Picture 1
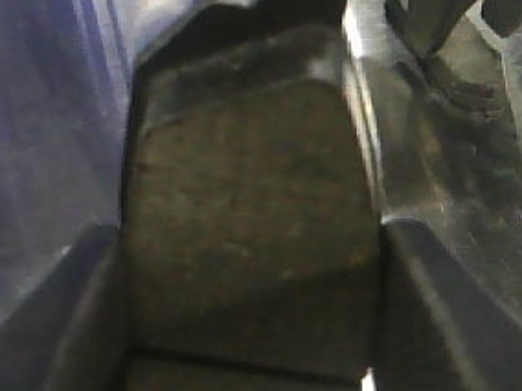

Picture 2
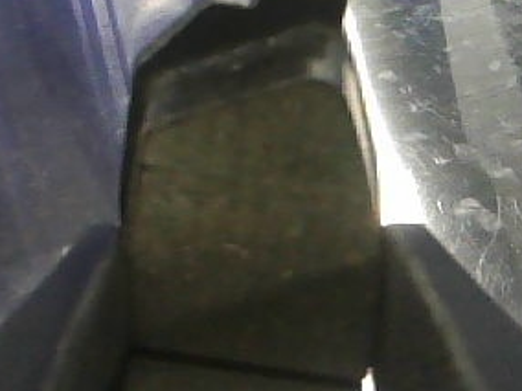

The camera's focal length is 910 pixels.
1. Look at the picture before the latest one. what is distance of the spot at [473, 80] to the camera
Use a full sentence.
In camera coordinates, the spot at [473, 80] has a depth of 49 centimetres.
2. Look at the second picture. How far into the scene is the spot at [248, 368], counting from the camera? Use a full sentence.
The depth of the spot at [248, 368] is 12 centimetres.
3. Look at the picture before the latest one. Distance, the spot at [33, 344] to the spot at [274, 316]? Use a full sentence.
Measured point to point, the spot at [33, 344] and the spot at [274, 316] are 4 centimetres apart.
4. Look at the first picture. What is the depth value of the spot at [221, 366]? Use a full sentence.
The distance from the camera to the spot at [221, 366] comes out to 12 centimetres.
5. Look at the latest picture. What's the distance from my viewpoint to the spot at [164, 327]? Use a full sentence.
The camera is separated from the spot at [164, 327] by 11 centimetres.
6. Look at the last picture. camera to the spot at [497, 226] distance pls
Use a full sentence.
Seen from the camera, the spot at [497, 226] lies at a depth of 43 centimetres.
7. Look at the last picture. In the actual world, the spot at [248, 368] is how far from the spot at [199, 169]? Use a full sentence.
The spot at [248, 368] and the spot at [199, 169] are 3 centimetres apart.
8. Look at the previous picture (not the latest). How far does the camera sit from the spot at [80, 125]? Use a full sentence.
The depth of the spot at [80, 125] is 43 centimetres.
